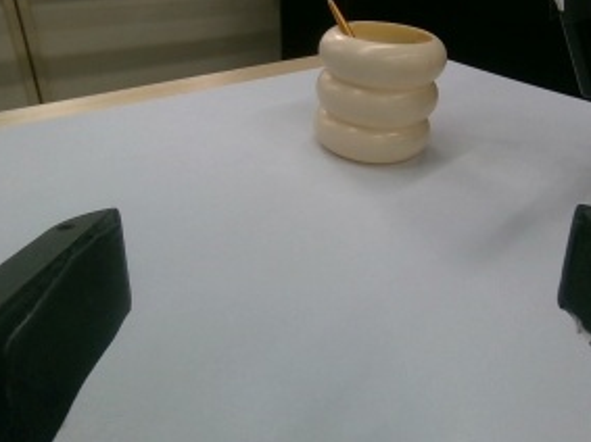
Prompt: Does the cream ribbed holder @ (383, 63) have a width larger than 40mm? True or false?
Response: True.

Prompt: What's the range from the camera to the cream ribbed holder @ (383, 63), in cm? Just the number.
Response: 32.7

